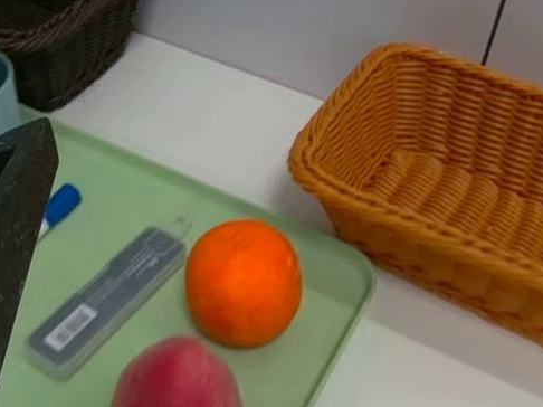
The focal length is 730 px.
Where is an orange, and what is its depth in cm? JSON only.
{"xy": [241, 272], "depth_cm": 42.4}
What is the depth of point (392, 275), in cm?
52.2
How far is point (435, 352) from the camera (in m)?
0.48
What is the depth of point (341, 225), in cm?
50.3
